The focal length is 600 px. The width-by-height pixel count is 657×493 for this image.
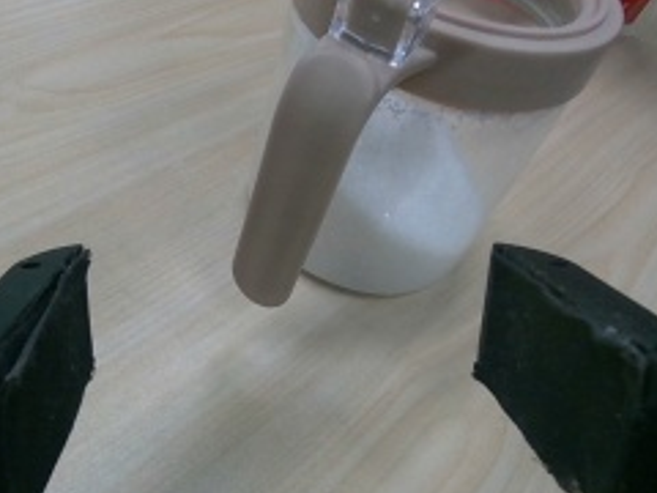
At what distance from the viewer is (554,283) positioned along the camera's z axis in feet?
0.292

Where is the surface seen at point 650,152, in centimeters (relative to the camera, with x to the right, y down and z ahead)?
(14.9, -4.5, 30.3)

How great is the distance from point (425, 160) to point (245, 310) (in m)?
0.069

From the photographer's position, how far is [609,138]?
0.301m

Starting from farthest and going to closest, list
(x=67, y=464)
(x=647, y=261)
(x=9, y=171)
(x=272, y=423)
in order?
(x=647, y=261), (x=9, y=171), (x=272, y=423), (x=67, y=464)

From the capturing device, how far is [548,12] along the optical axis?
0.170 meters

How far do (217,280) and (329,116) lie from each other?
0.083 m

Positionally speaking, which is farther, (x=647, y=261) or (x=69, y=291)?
(x=647, y=261)

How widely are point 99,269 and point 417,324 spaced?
0.331 feet

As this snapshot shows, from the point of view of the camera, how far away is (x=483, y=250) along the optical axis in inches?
8.91

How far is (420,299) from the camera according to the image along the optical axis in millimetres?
202

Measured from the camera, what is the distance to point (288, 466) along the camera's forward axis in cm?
15.3

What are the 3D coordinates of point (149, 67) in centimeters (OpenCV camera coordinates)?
(-7.7, -7.7, 24.5)

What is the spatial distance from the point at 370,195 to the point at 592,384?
0.093m

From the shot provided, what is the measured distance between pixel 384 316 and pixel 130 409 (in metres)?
0.084

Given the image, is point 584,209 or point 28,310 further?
point 584,209

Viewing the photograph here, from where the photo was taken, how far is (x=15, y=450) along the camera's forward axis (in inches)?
2.52

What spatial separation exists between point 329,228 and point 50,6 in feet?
0.601

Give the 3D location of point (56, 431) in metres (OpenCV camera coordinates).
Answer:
(-0.038, 0.026, 0.078)

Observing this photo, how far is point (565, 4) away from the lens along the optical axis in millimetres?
164

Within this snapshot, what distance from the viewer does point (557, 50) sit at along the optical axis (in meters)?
0.132

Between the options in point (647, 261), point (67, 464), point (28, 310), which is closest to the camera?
point (28, 310)

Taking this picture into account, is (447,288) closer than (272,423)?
No
